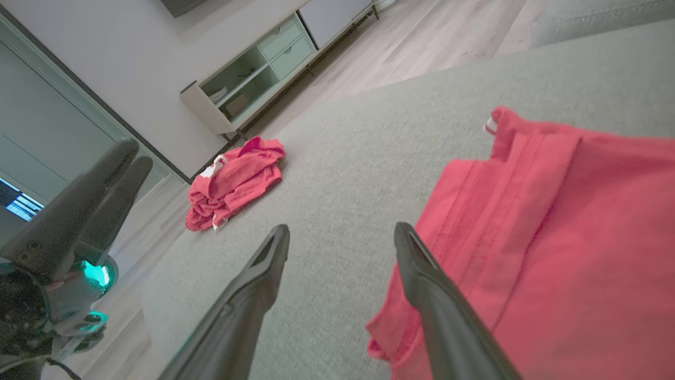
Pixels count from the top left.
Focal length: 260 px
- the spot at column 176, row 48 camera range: 173.6 cm
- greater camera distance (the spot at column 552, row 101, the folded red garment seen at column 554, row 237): The spot at column 552, row 101
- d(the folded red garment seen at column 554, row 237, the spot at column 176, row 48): 231.6 cm
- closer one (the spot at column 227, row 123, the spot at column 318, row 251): The spot at column 318, row 251
